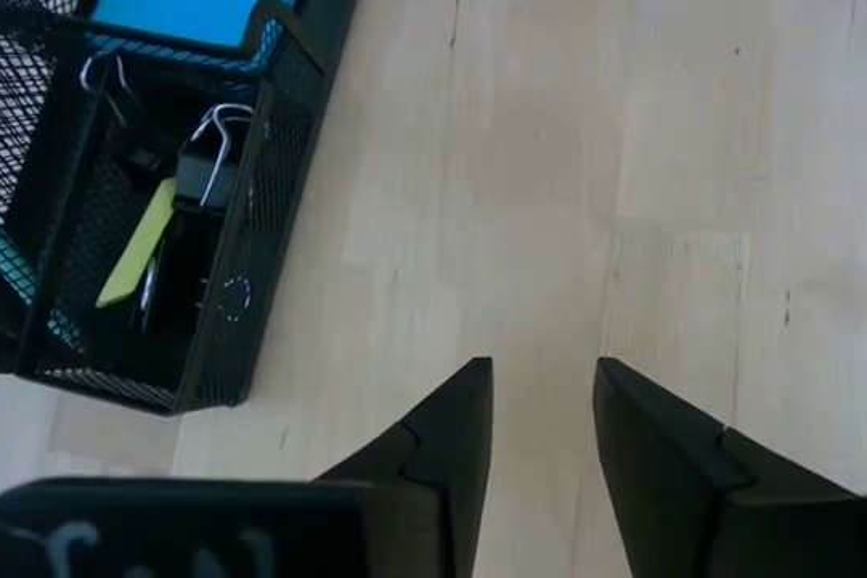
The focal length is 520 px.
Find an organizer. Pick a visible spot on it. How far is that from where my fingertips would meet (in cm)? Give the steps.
Where the fingertips would meet: pixel (534, 386), depth: about 11.0 cm
Organizer: pixel (93, 90), depth: about 16.5 cm
Forward = object depth - fingertip depth = 16.5 - 11.0 = 5.5 cm
Right of the fingertips: about -13.6 cm
Down from the fingertips: about -8.5 cm
Distance = sqrt(forward^2 + right^2 + down^2) = sqrt(5.5^2 + (-13.6)^2 + (-8.5)^2) = 17.0 cm
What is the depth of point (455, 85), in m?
0.191
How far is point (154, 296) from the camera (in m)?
0.178
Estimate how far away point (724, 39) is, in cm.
18.7
